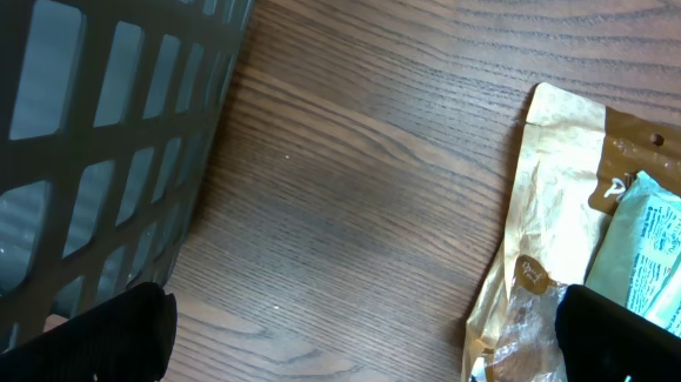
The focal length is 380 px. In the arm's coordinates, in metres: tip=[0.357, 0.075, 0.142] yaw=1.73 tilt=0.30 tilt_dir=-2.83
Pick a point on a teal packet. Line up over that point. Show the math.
Teal packet: at (659, 265)
Where the gripper would land: (362, 185)
Offset right in the image ≈ 0.153 m
Offset up in the image ≈ -0.029 m
Image right, in the arm's axes = (cos(yaw), sin(yaw)) = (cos(1.73), sin(1.73)) = (-0.159, 0.987)
Image up, in the arm's axes = (-sin(yaw), cos(yaw)) = (-0.987, -0.159)
Move = offset right × image right + offset up × image up = 0.153 × (-0.159, 0.987) + (-0.029) × (-0.987, -0.159) = (0.004, 0.156) m
Target = tip + move = (0.357, 0.075) + (0.004, 0.156) = (0.361, 0.231) m
Distance to move = √(0.004² + 0.156²) = 0.156 m
Already lined up (within 0.02 m)? 0.156 ≥ 0.02, so no
